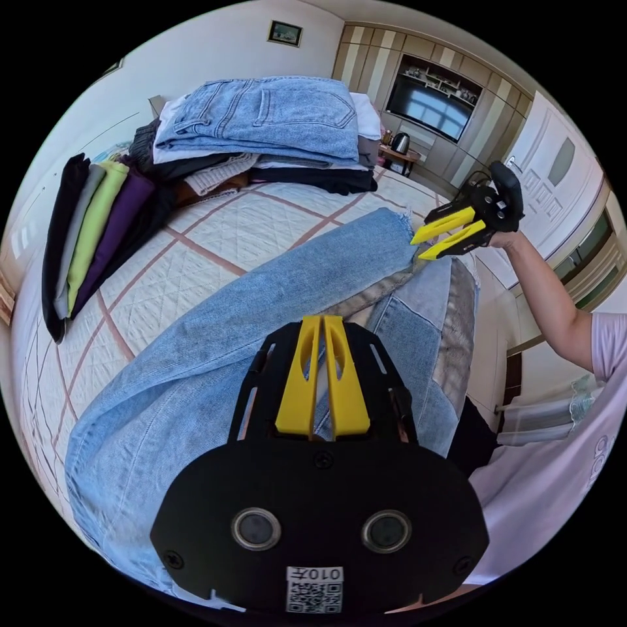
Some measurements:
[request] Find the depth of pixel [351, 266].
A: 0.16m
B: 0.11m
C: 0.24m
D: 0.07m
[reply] C
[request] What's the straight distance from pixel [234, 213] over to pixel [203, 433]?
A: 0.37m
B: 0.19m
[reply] A
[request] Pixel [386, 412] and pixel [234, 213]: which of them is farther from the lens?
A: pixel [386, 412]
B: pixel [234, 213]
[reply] B
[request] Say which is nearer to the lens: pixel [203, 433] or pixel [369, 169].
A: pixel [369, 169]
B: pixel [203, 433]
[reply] B
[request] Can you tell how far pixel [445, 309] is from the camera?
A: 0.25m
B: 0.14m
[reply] A
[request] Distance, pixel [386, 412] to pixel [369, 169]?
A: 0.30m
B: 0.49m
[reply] B
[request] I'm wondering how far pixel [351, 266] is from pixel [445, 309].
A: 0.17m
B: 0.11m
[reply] A
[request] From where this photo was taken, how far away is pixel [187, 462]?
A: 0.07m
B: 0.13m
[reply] B
